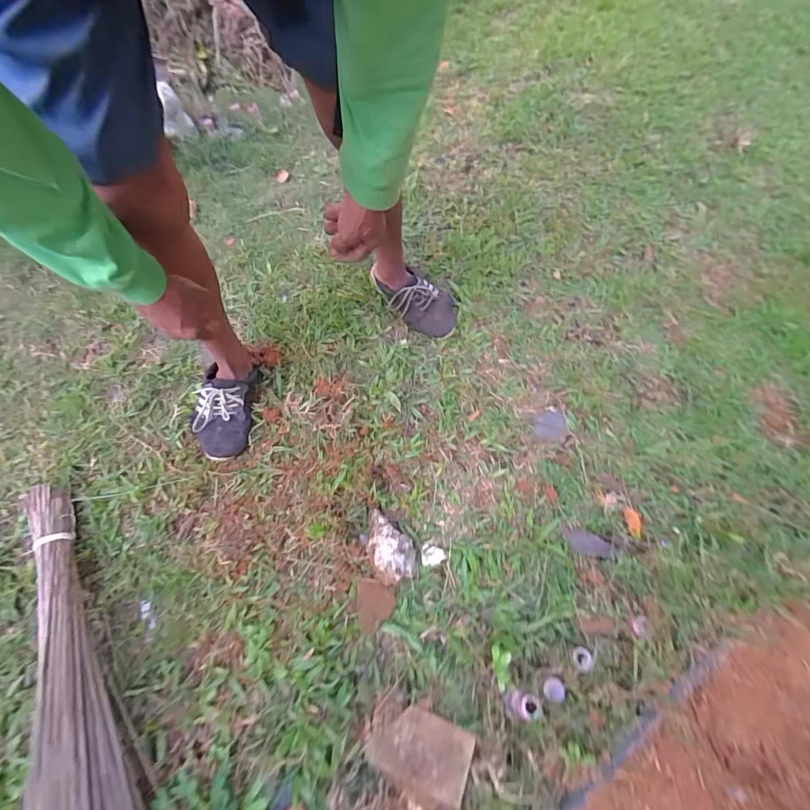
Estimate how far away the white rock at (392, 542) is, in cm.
72.4
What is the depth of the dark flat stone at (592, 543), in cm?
72.3
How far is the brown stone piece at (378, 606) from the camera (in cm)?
68.5
